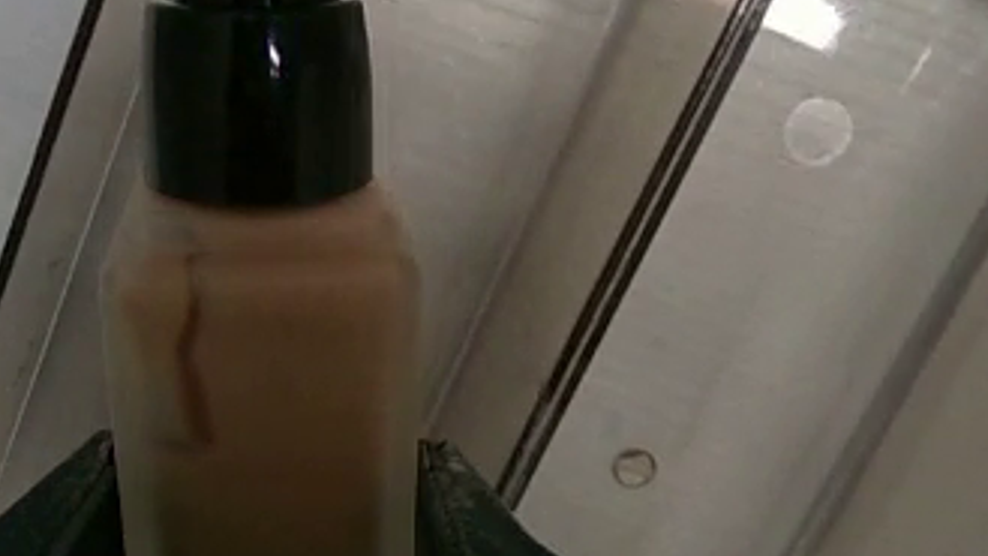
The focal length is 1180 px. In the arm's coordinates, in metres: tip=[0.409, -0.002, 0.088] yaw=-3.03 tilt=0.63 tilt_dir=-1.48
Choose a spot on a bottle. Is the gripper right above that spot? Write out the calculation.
Bottle: pixel (268, 410)
Going straight down, the gripper lands at: (277, 462)
Gap right in the image ≈ 0.000 m
Gap up in the image ≈ 0.015 m
Image right, in the arm's axes = (cos(yaw), sin(yaw)) = (cos(-3.03), sin(-3.03)) = (-0.994, -0.111)
Image up, in the arm's axes = (-sin(yaw), cos(yaw)) = (0.111, -0.994)
Move = gap right × image right + gap up × image up = 0.000 × (-0.994, -0.111) + 0.015 × (0.111, -0.994) = (0.002, -0.015) m
Target = tip + move = (0.409, -0.002) + (0.002, -0.015) = (0.411, -0.017) m
Distance to move = √(0.002² + (-0.015)²) = 0.015 m
Lined up (within 0.02 m)? 0.015 < 0.02, so yes
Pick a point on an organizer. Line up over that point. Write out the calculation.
Organizer: pixel (704, 49)
Going straight down, the gripper lands at: (277, 462)
Gap right in the image ≈ 0.074 m
Gap up in the image ≈ 0.049 m
Image right, in the arm's axes = (cos(yaw), sin(yaw)) = (cos(-3.03), sin(-3.03)) = (-0.994, -0.111)
Image up, in the arm's axes = (-sin(yaw), cos(yaw)) = (0.111, -0.994)
Move = gap right × image right + gap up × image up = 0.074 × (-0.994, -0.111) + 0.049 × (0.111, -0.994) = (-0.068, -0.057) m
Target = tip + move = (0.409, -0.002) + (-0.068, -0.057) = (0.341, -0.059) m
Distance to move = √((-0.068)² + (-0.057)²) = 0.089 m
Lined up already (within 0.02 m)? 0.089 ≥ 0.02, so no
